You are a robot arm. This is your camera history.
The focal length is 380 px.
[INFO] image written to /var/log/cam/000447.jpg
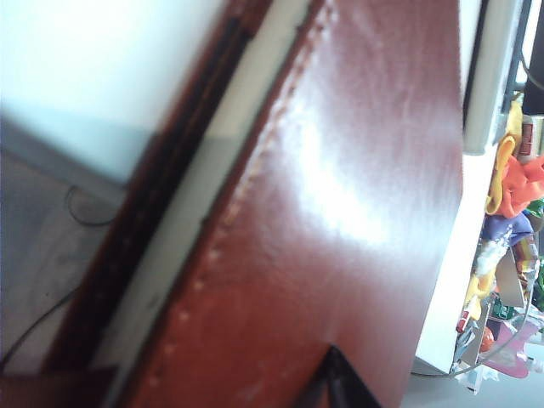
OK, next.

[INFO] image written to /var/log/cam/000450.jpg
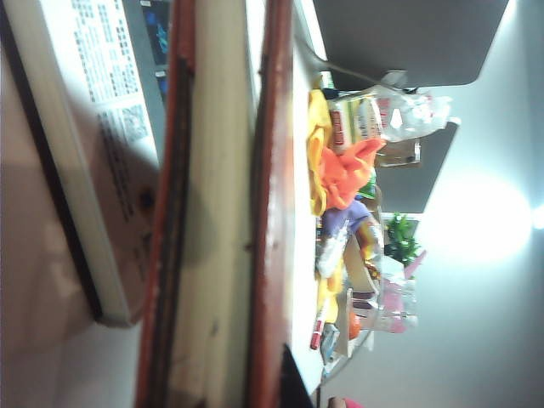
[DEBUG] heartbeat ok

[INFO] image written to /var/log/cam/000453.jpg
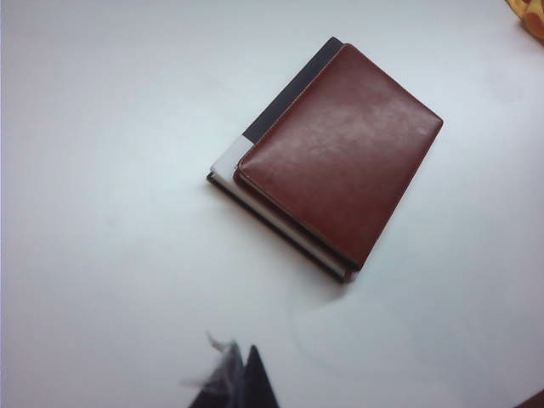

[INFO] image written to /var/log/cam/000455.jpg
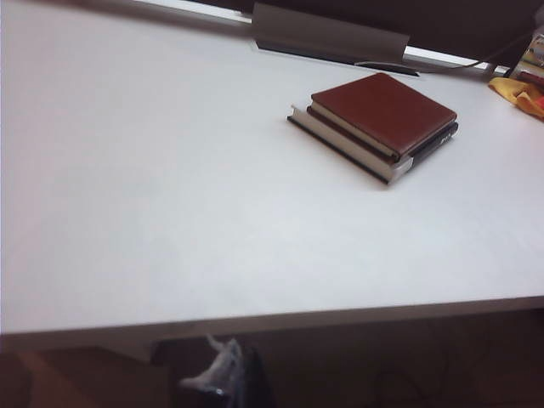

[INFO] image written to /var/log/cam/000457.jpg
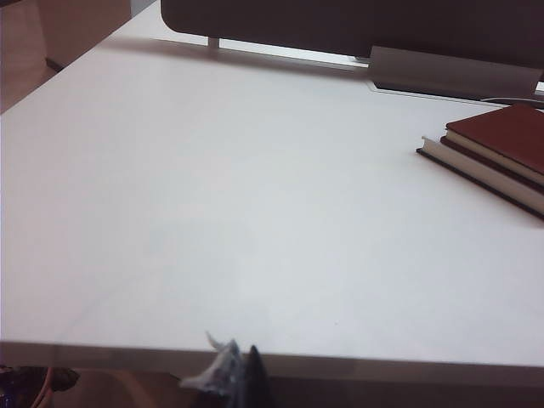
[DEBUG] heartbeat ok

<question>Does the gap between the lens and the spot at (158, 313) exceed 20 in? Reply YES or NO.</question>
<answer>NO</answer>
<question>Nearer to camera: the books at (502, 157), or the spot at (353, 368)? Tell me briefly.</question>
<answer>The spot at (353, 368), I think.</answer>
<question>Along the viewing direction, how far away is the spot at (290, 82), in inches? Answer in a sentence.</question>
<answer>Its depth is about 27.2 in.</answer>
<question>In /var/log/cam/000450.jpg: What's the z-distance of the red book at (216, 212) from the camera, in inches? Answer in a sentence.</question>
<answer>The camera is 3.1 in from the red book at (216, 212).</answer>
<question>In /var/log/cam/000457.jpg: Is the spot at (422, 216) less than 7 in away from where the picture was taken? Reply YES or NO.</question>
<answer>NO</answer>
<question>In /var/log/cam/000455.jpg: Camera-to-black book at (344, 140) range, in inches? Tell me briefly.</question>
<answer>Approximately 20.0 in.</answer>
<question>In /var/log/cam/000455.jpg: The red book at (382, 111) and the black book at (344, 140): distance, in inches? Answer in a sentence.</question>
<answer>My estimate is 3.3 in.</answer>
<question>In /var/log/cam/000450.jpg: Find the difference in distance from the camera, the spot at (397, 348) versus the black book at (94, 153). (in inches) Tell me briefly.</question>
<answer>140.3 in, approximately.</answer>
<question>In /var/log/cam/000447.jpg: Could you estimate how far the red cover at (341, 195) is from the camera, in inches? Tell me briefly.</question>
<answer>About 3.2 in from the camera.</answer>
